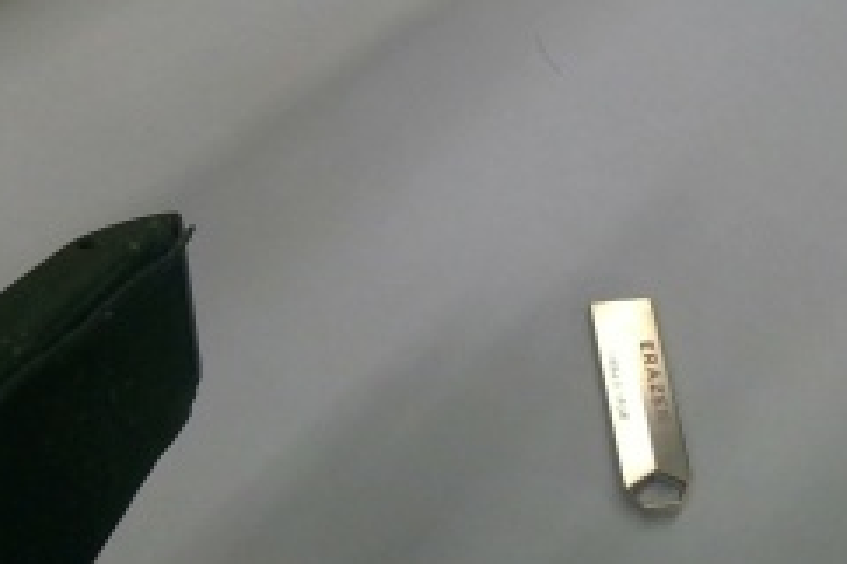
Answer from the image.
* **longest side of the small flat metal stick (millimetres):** 38
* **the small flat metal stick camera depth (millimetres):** 136
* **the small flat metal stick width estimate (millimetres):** 12
